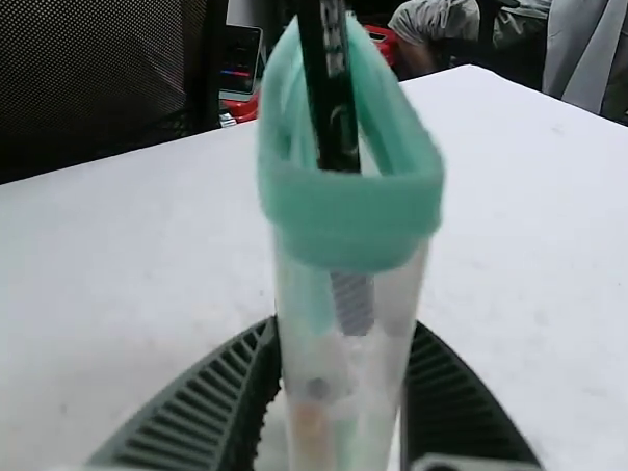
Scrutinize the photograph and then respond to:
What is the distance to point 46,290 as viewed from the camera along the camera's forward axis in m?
0.34

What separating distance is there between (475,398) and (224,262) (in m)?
0.27

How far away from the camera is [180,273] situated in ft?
1.13

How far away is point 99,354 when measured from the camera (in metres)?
0.29

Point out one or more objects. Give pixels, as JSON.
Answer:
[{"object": "pouch", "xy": [351, 213]}]

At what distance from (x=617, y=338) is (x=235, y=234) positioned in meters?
0.27

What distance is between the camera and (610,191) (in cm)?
40.6

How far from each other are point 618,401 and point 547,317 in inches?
2.49

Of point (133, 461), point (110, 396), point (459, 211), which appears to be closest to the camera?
point (133, 461)

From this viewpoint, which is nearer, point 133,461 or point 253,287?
point 133,461

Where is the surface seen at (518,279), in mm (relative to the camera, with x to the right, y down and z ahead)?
(144, 31, 335)

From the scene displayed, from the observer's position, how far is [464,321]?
30.8 centimetres

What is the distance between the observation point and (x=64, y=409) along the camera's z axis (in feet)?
0.87

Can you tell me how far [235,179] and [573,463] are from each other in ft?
1.07

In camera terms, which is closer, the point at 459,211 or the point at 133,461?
the point at 133,461

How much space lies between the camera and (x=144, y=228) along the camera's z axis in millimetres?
383

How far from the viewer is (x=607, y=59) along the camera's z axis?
39.77 inches

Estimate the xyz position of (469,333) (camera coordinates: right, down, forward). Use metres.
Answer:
(0.099, 0.062, 0.301)
